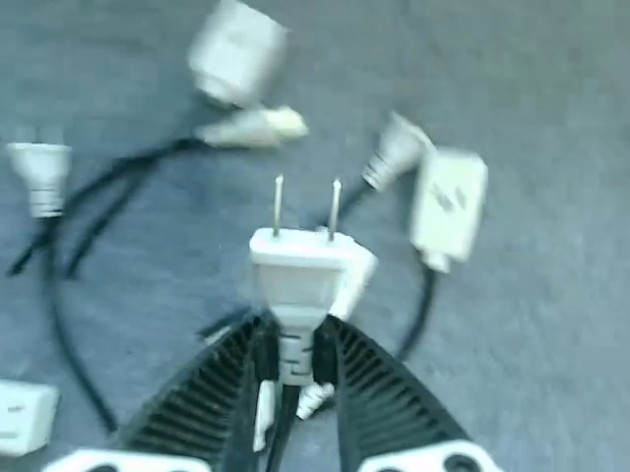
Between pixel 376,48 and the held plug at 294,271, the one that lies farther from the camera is pixel 376,48.
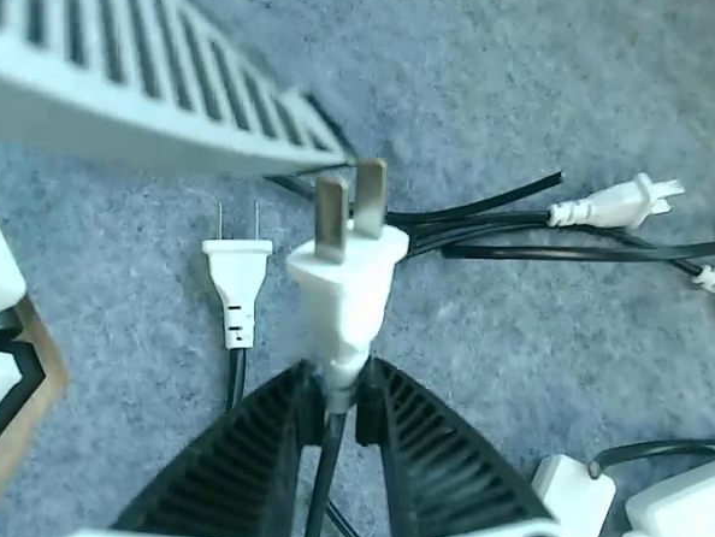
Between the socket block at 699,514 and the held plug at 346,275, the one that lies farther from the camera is the socket block.
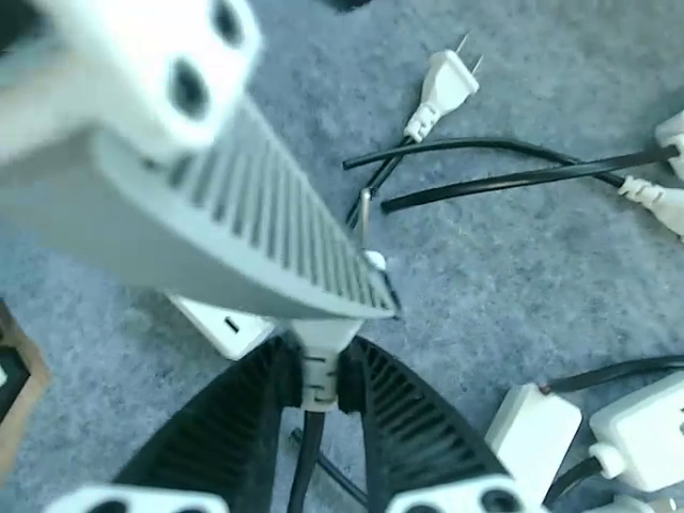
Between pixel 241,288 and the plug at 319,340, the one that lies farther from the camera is the plug at 319,340.
